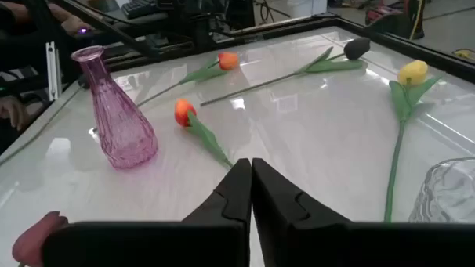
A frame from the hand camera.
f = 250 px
Question: Switching sharp focus from the stem at (389,209) to the broad leaf at (197,128), should the focus distance move farther or nearer?
Answer: farther

Question: Would the left-right distance between the stem at (389,209) and the broad leaf at (197,128) start shrinking if the stem at (389,209) rolled toward the right of the picture?
Answer: no

Question: Seen from the camera, does reaching the pink vase at (128,142) from its left put the hand between the stem at (389,209) and the pink vase at (128,142)?
Answer: no

Question: If the arm drove the camera straight at either of the orange tulip at (183,105) or the stem at (389,209) at the same speed, which would leave less time to stop before impact?
Answer: the stem

Question: On a round trip from its current spot to the pink vase at (128,142) and back, does the gripper's return leg head left in the camera view?
Answer: no

